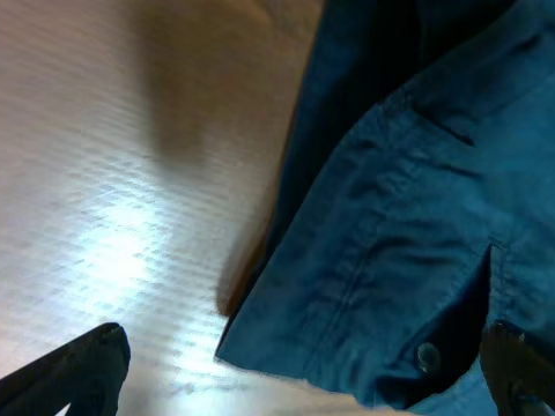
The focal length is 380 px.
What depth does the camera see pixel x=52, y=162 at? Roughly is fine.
Roughly 17 cm from the viewpoint.
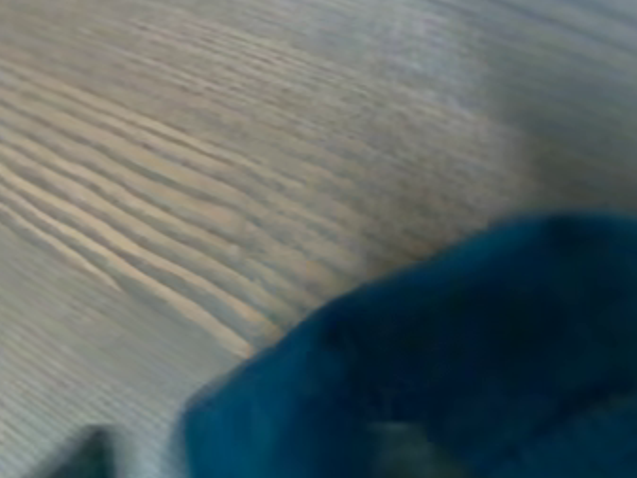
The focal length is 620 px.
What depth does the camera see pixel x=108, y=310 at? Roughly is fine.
Roughly 26 cm from the viewpoint.
